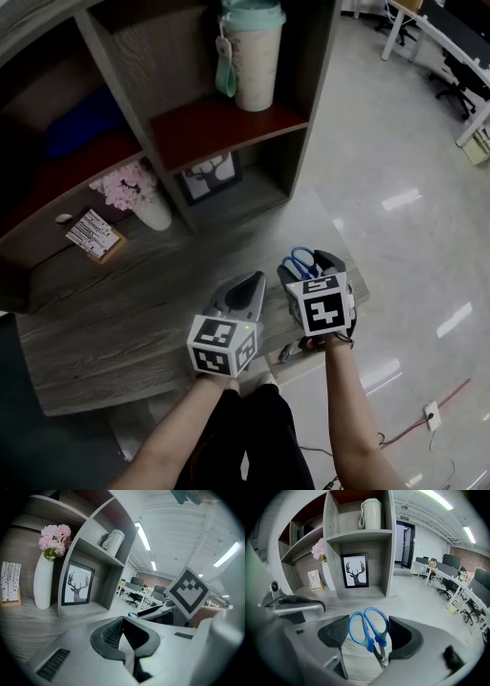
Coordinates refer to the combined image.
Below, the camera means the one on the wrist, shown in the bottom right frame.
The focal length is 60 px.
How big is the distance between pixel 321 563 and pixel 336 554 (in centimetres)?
19.9

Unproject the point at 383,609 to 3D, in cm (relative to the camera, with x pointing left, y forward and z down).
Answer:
(-5.7, 21.6, 8.6)

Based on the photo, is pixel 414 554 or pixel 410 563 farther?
pixel 410 563

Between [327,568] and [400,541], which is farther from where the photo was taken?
[400,541]

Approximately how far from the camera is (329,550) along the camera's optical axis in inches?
7.20

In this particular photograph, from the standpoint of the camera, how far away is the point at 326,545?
162mm

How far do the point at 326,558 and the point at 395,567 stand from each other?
333.3 cm

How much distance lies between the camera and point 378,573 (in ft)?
1.14

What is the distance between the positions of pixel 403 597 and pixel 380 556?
1.31m

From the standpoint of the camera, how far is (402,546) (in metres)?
2.59

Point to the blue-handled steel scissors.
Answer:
(370, 643)

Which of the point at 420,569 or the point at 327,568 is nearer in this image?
the point at 327,568

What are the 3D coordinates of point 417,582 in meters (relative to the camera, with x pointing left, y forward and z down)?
(-1.974, 1.968, -0.232)

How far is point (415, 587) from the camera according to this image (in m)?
1.66

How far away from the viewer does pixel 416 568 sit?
2466 millimetres

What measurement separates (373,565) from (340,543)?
0.22 meters

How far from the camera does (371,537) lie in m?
0.20

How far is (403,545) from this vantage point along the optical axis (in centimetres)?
254.4
